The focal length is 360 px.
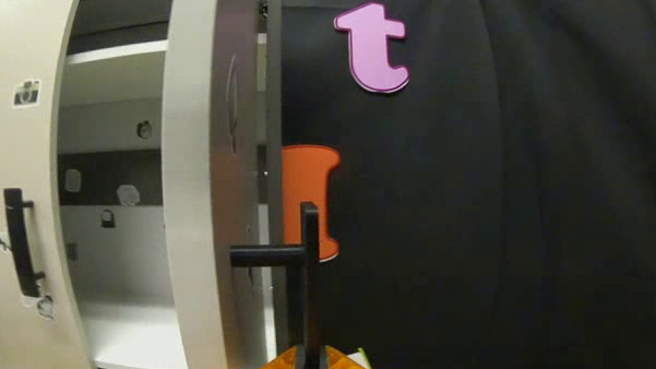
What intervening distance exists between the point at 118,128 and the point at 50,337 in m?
0.206

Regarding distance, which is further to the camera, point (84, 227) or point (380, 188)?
point (380, 188)

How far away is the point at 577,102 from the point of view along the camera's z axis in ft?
0.988

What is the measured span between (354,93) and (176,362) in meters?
0.332

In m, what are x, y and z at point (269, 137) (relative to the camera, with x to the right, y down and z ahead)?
(-0.026, -0.024, 0.154)

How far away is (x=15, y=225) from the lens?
0.426 ft

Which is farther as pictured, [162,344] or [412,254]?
[412,254]

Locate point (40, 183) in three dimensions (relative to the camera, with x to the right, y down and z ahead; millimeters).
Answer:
(-158, -1, 146)

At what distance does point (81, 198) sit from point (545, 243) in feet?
1.598

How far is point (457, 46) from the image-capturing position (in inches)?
15.33

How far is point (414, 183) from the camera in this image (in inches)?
15.00

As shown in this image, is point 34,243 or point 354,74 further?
point 354,74

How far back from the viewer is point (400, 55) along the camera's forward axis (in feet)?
1.244

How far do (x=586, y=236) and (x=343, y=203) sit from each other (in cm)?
27.1

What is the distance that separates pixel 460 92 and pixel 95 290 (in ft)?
1.532

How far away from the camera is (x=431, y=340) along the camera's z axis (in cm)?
38.4

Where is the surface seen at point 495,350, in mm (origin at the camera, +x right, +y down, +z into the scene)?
(225, 247, 376)

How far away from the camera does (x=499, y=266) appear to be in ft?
1.277

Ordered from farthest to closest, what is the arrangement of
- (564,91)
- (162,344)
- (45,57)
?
1. (564,91)
2. (162,344)
3. (45,57)

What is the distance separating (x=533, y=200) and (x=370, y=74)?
0.822 ft

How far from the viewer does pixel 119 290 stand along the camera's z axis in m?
0.270

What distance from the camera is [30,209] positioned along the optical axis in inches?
5.68

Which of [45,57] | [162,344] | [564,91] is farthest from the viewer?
[564,91]
